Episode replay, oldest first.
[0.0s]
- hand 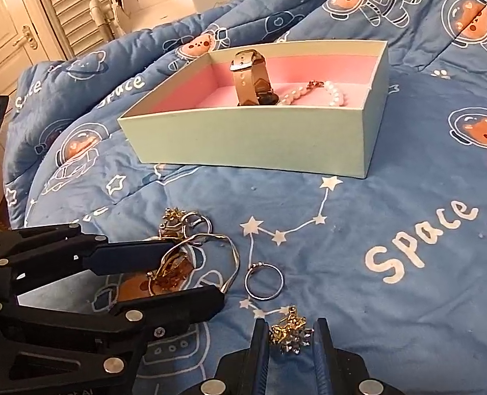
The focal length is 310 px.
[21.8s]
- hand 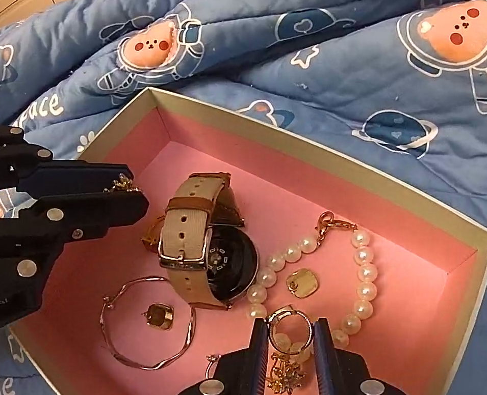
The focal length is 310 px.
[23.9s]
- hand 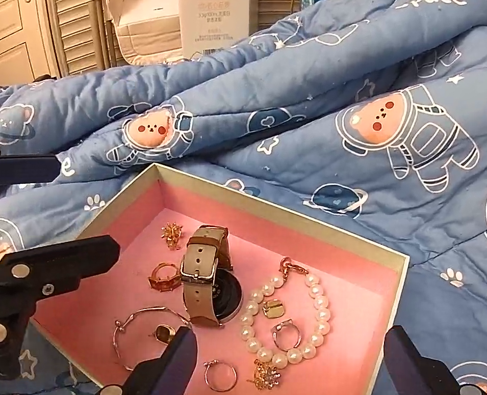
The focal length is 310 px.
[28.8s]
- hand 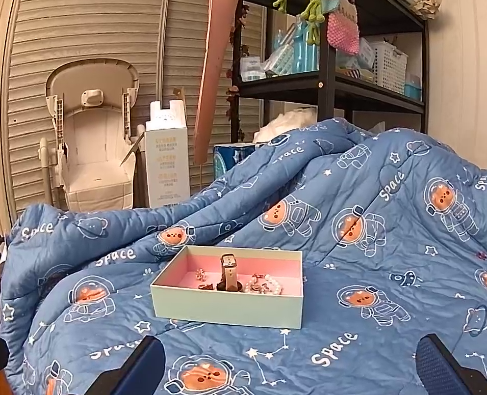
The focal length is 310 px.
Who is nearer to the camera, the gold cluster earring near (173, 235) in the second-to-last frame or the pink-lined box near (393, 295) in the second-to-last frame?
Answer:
pink-lined box
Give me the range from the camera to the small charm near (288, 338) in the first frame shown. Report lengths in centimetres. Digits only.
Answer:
11.7
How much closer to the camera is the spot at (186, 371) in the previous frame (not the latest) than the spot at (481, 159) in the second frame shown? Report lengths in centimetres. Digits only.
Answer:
5.8
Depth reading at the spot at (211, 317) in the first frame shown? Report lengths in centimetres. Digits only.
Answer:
14.2
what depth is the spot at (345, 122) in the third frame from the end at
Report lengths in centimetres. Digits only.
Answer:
20.2
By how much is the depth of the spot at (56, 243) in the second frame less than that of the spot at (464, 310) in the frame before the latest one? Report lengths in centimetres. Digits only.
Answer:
8.4
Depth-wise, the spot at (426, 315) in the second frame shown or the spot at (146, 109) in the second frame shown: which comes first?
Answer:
spot at (426, 315) in the second frame shown
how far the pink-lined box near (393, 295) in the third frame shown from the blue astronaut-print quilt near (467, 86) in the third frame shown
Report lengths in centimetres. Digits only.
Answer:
16.5
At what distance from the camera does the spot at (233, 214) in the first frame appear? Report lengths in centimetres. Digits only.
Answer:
19.4
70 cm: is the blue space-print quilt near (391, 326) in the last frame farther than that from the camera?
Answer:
no
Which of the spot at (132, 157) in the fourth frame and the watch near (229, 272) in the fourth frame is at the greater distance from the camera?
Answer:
spot at (132, 157) in the fourth frame
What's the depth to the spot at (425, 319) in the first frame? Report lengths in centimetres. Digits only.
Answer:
11.0
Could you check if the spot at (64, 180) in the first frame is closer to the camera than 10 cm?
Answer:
no
